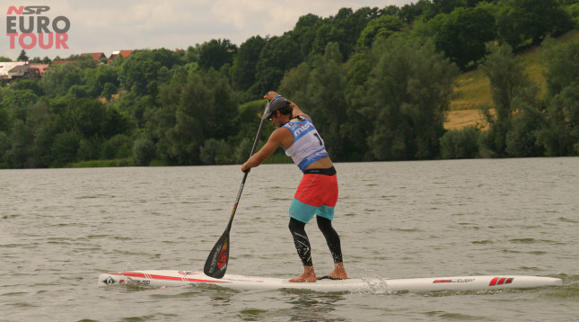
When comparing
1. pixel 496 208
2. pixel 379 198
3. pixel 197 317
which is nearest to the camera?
pixel 197 317

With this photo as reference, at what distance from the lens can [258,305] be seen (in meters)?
10.1

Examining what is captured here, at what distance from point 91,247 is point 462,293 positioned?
9.54 metres

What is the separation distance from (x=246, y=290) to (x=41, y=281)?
148 inches

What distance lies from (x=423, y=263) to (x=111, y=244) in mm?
7866

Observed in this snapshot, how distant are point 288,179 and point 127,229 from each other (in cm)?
3303

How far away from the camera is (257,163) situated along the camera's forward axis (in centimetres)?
1023

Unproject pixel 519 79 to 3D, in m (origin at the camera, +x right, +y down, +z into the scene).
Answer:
(22.77, -8.05, 71.94)

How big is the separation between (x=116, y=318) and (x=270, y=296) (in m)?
2.32

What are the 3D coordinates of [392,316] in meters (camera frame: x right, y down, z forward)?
(1.31, 1.96, 9.21)

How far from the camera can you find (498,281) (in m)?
10.3

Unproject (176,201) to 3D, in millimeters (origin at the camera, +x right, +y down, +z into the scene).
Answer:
(-5130, 1853, 32938)

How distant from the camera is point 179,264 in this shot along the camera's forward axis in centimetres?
1384

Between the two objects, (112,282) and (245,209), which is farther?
(245,209)

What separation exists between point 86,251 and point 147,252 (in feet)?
4.85

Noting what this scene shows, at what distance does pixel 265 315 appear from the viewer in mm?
9469

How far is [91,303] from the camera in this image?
10.4 metres

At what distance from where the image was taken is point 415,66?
73.6 m

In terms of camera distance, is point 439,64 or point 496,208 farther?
point 439,64

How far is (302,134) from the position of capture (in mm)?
10148

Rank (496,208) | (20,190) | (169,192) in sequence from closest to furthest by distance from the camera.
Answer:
1. (496,208)
2. (169,192)
3. (20,190)

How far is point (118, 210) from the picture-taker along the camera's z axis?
28.5 m
